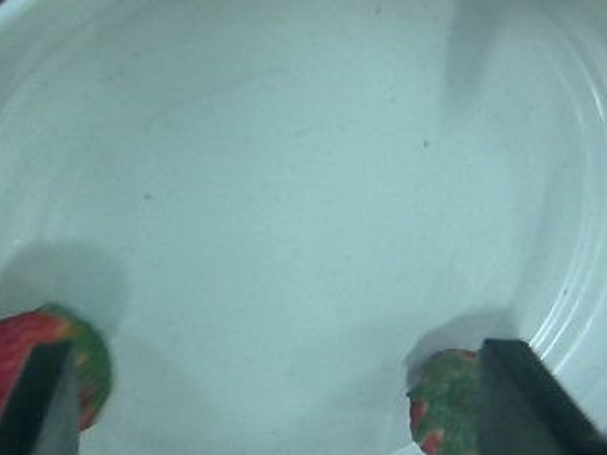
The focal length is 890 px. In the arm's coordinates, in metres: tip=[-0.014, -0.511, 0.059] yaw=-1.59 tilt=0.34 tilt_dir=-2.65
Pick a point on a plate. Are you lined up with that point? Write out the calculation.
Plate: pixel (315, 133)
Where the gripper would land: (230, 228)
Gap right in the image ≈ 0.019 m
Gap up in the image ≈ 0.022 m
Image right, in the arm's axes = (cos(yaw), sin(yaw)) = (cos(-1.59), sin(-1.59)) = (-0.019, -1.000)
Image up, in the arm's axes = (-sin(yaw), cos(yaw)) = (1.000, -0.019)
Move = gap right × image right + gap up × image up = 0.019 × (-0.019, -1.000) + 0.022 × (1.000, -0.019) = (0.022, -0.019) m
Goal = tip + move = (-0.014, -0.511) + (0.022, -0.019) = (0.008, -0.530) m
Length of the move = √(0.022² + (-0.019)²) = 0.029 m
Lined up (within 0.02 m)? 0.029 ≥ 0.02, so no
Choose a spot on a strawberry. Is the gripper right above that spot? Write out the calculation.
Strawberry: pixel (441, 395)
Where the gripper would land: (230, 228)
Gap right in the image ≈ 0.050 m
Gap up in the image ≈ -0.048 m
Image right, in the arm's axes = (cos(yaw), sin(yaw)) = (cos(-1.59), sin(-1.59)) = (-0.019, -1.000)
Image up, in the arm's axes = (-sin(yaw), cos(yaw)) = (1.000, -0.019)
Move = gap right × image right + gap up × image up = 0.050 × (-0.019, -1.000) + (-0.048) × (1.000, -0.019) = (-0.049, -0.049) m
Goal = tip + move = (-0.014, -0.511) + (-0.049, -0.049) = (-0.063, -0.560) m
Length of the move = √((-0.049)² + (-0.049)²) = 0.069 m
Lined up (within 0.02 m)? 0.069 ≥ 0.02, so no
